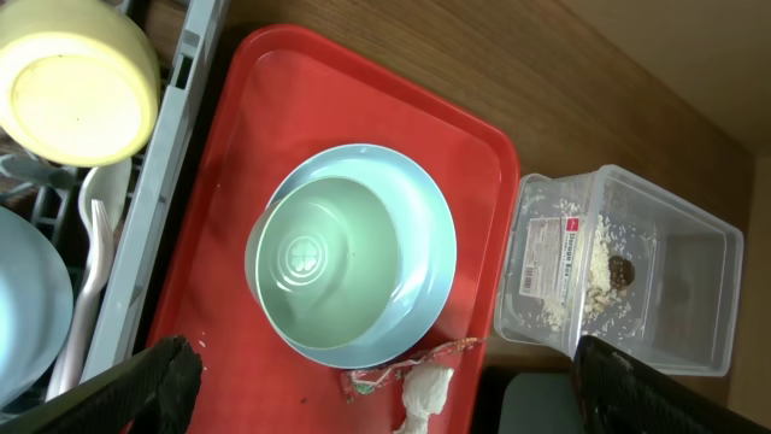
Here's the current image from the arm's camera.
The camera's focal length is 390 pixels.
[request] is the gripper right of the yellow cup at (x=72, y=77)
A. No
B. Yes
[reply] B
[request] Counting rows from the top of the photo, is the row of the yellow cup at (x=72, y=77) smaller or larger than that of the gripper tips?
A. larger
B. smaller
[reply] B
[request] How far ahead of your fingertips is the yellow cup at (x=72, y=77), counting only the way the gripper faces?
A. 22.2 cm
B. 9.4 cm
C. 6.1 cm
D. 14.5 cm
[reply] B
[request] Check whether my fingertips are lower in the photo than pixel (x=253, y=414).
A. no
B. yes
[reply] A
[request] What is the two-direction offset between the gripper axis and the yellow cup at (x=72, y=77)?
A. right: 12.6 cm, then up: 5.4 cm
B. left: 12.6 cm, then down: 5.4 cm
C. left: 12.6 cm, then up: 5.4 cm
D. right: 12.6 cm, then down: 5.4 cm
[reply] C
